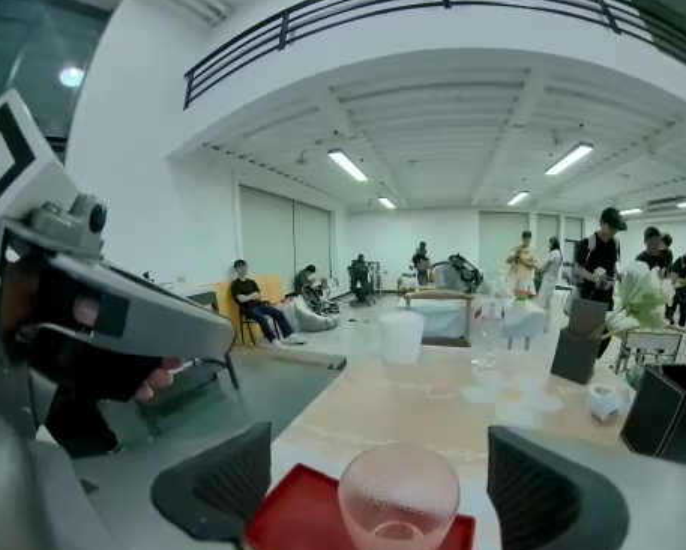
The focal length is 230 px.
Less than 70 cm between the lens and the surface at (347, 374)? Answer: Yes
